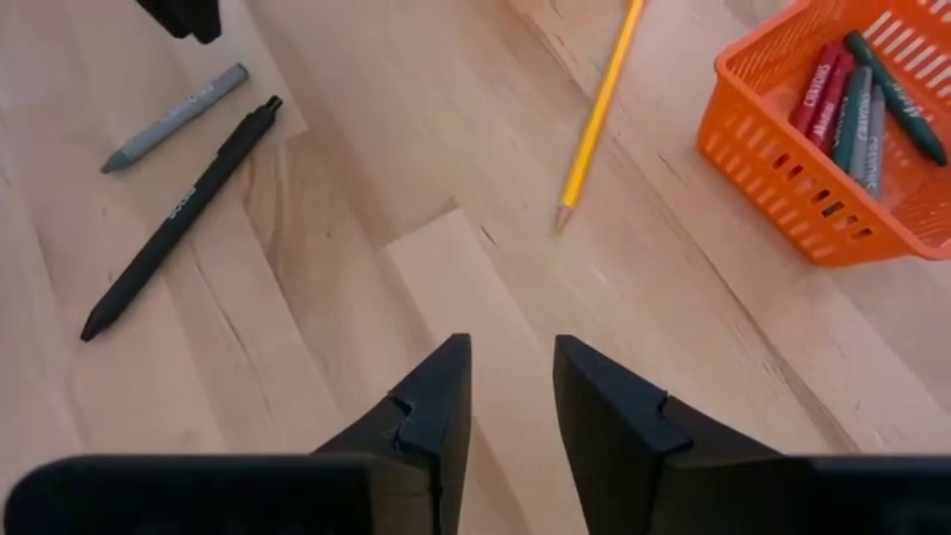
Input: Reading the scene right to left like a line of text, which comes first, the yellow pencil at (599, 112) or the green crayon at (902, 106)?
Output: the green crayon
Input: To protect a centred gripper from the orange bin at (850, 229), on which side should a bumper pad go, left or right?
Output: right
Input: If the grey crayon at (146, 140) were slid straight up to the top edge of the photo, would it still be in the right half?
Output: no
